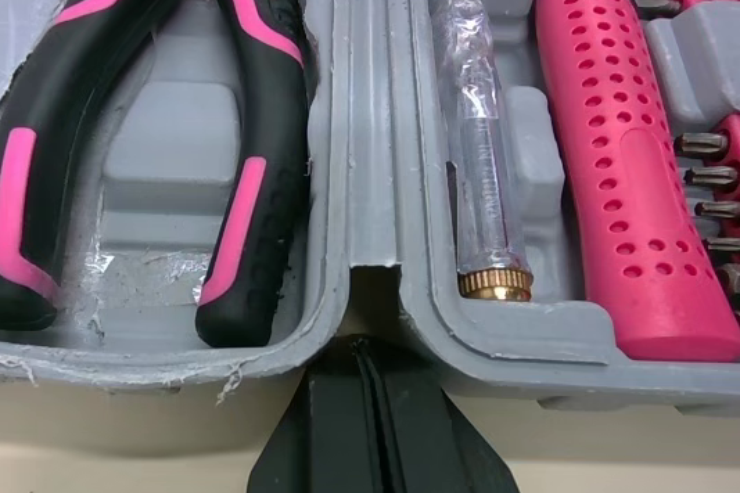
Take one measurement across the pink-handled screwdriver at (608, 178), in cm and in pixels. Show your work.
Physical size ~ 2.0 cm
Edge pixels: (571, 191), (675, 156)
Size in the image = sqrt((675 - 571)**2 + (191 - 156)**2) = 110 px
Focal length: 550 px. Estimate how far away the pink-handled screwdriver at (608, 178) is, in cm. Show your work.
Depth = focal length * physical size / size in the image = 550 * 2.0 / 110 = 10.0 cm
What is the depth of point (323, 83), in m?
0.100
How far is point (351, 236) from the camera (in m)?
0.086
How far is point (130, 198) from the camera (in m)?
0.100
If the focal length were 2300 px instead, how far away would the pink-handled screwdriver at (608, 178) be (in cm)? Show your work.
Depth = focal length * physical size / size in the image = 2300 * 2.0 / 110 = 41.8 cm
